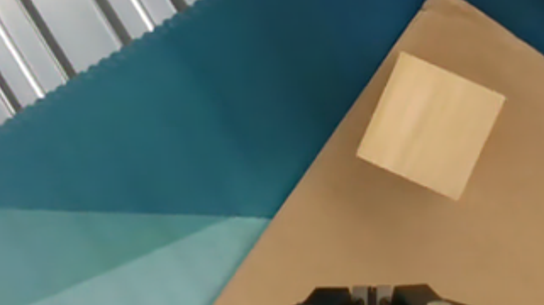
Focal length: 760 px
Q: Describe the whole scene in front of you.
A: A light wooden block rests on a tan, cardboard-like surface on the right. To the left are flat areas of dark teal and paler aqua, with a ribbed grey surface in the top left corner. Part of a dark gripper shows at the bottom edge.
Q: How far apart are the block at (432, 124) and the spot at (316, 134) in real space, point to point, in inches?
A: approximately 3.7 inches
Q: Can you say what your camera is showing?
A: A pale wooden block sits on a brown surface beside teal and light aqua material, with the tip of a dark gripper at the bottom edge.
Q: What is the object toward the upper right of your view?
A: A light wooden block
Q: Camera-to-block at (432, 124) range, in inches?
A: approximately 15.4 inches
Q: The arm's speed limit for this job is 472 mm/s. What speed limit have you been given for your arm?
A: My arm's speed limit is 472 mm/s.
